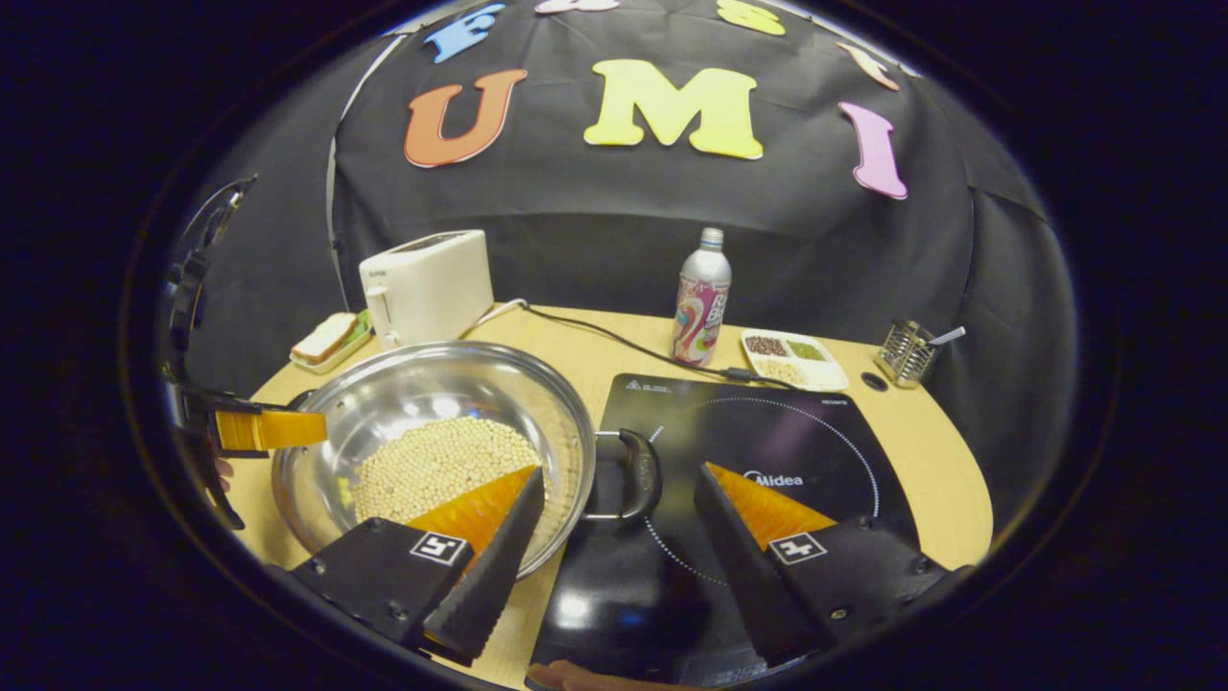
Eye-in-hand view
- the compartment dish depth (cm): 41.4
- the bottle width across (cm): 6.3
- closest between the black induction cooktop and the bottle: black induction cooktop
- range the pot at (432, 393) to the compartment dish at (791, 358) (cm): 47.4
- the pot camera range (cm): 26.9
